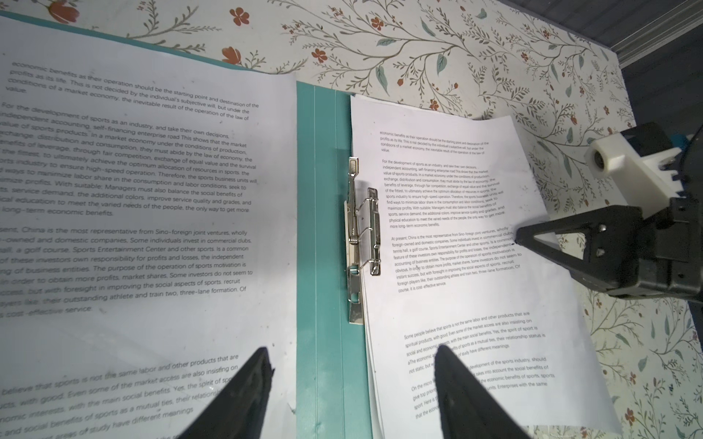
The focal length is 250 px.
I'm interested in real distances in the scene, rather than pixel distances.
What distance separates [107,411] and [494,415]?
204mm

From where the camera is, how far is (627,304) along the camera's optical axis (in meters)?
0.360

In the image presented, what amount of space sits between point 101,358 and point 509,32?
22.42 inches

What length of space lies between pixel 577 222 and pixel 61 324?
39.4 cm

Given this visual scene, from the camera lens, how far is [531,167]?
33.5 centimetres

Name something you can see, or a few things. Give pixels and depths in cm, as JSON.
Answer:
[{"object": "metal clip", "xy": [376, 233], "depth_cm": 20.4}]

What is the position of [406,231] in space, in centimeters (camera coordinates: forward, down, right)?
(23.9, 1.1, 5.3)

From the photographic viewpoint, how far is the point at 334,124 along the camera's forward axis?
23.3cm

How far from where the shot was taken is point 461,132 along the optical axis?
292mm

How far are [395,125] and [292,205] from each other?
0.135m

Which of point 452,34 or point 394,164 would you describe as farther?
point 452,34

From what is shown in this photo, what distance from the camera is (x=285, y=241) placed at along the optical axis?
0.646 feet

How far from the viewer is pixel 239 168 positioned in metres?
0.194

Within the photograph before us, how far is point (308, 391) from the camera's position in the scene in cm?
18.3

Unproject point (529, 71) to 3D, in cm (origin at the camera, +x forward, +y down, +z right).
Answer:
(37.6, -21.2, 27.1)

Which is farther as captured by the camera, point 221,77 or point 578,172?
point 578,172

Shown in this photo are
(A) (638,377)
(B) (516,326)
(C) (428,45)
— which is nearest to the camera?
(B) (516,326)

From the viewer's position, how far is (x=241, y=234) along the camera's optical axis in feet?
0.611
